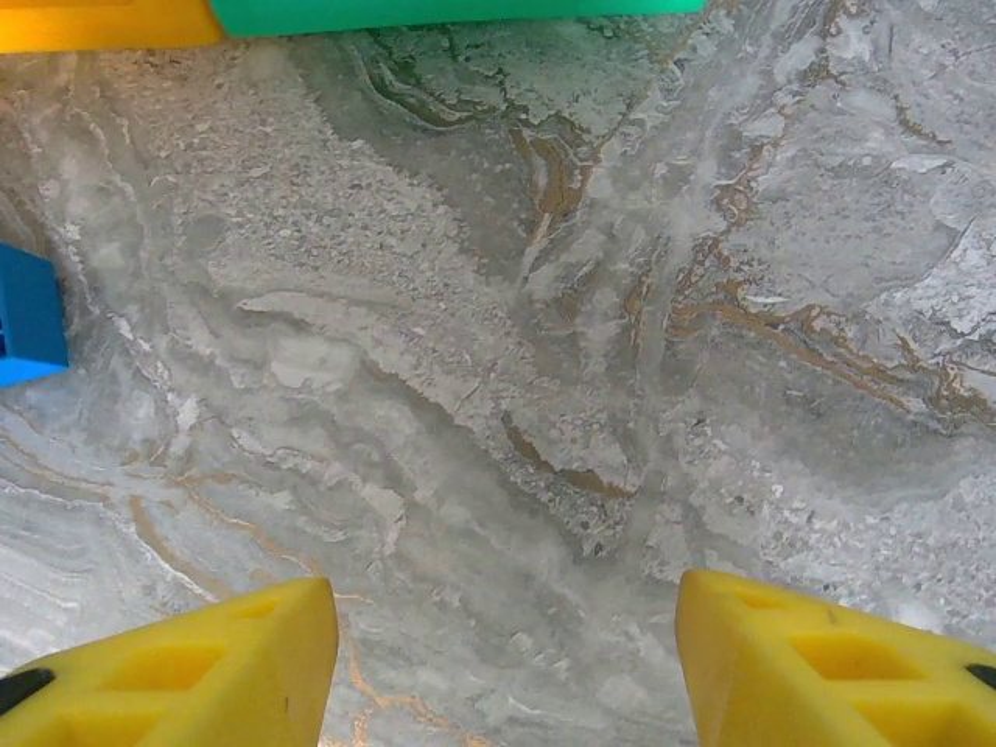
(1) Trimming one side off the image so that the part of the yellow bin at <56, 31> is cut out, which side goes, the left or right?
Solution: left
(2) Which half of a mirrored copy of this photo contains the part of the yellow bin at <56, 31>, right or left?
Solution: right
